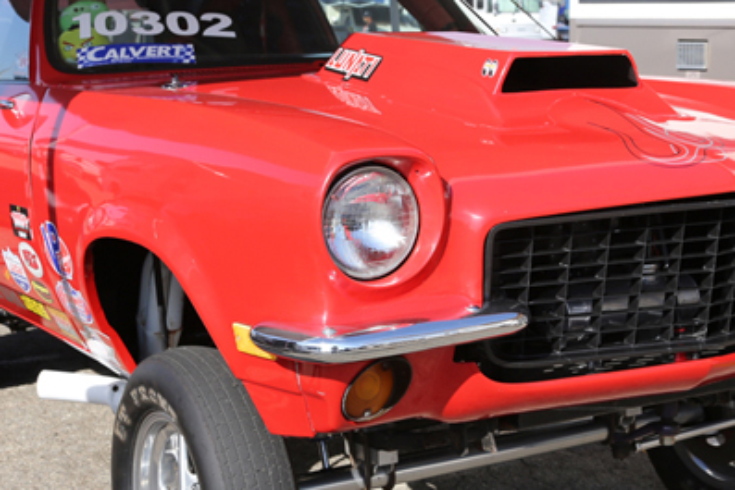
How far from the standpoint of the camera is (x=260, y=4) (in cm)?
401

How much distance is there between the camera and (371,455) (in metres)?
2.75

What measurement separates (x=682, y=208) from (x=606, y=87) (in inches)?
26.6

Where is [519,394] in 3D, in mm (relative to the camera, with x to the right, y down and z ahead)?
(331, 327, 2558)

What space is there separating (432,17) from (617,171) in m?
2.07

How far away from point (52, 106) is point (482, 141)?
1383 mm

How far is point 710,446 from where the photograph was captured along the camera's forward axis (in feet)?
12.3

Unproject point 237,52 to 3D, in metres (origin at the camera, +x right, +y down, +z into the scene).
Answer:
(-0.42, -0.63, 3.87)

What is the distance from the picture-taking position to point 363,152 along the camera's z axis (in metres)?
2.37

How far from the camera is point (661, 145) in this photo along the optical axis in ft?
9.13

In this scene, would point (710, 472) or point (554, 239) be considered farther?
point (710, 472)

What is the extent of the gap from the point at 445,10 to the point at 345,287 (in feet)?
8.10

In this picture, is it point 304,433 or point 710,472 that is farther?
point 710,472

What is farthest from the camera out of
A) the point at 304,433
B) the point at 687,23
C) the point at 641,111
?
the point at 687,23

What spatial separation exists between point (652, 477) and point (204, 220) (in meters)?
2.25

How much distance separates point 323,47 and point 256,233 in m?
1.72

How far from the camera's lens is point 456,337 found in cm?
233

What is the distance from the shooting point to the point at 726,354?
2.80m

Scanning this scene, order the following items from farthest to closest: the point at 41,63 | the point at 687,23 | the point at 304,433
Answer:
1. the point at 687,23
2. the point at 41,63
3. the point at 304,433

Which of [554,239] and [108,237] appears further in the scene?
[108,237]

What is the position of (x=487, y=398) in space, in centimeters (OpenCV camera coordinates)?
(26, 33, 254)

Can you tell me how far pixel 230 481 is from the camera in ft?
8.45

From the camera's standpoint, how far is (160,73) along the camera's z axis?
3.70 meters
